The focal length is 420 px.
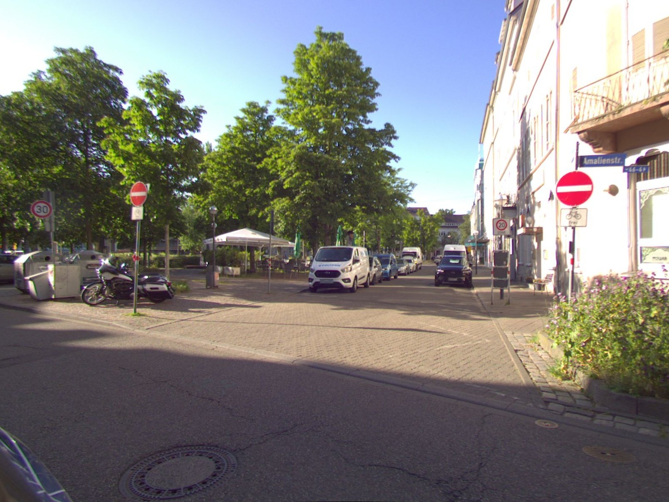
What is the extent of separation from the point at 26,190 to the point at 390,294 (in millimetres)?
18331

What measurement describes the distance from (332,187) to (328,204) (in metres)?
1.19

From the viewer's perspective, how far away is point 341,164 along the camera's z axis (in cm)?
2304

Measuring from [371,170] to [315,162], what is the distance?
345 centimetres

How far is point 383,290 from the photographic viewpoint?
692 inches

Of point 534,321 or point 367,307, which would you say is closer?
point 534,321

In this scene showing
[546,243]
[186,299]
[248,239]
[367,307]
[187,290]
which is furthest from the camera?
[248,239]

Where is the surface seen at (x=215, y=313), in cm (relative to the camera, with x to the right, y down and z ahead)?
(-296, 153, 1055)

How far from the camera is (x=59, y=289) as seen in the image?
13.3 metres

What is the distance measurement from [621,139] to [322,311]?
8.86 metres

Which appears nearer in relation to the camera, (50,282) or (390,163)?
(50,282)

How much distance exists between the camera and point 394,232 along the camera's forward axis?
4944 cm

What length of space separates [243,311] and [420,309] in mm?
4674

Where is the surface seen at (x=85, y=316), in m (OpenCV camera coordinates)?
(-5.89, 1.51, 10.15)

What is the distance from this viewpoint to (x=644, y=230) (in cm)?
1028

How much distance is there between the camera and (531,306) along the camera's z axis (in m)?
11.5

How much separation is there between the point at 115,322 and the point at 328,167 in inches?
686

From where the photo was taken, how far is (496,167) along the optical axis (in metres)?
40.3

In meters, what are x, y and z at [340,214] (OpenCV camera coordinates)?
(0.37, -2.02, 23.93)

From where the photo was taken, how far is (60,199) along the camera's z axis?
18511 millimetres

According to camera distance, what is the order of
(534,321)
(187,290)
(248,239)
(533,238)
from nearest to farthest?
1. (534,321)
2. (187,290)
3. (533,238)
4. (248,239)

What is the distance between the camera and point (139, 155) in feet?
46.7
